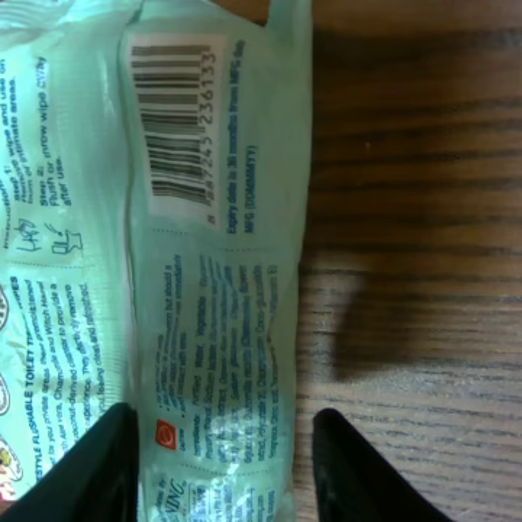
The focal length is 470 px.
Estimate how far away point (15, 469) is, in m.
0.109
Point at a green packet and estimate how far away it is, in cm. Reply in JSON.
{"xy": [109, 110], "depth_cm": 7.5}
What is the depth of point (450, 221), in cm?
8.6
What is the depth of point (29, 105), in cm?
7.9
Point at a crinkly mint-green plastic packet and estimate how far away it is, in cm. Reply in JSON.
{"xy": [216, 73], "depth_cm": 6.8}
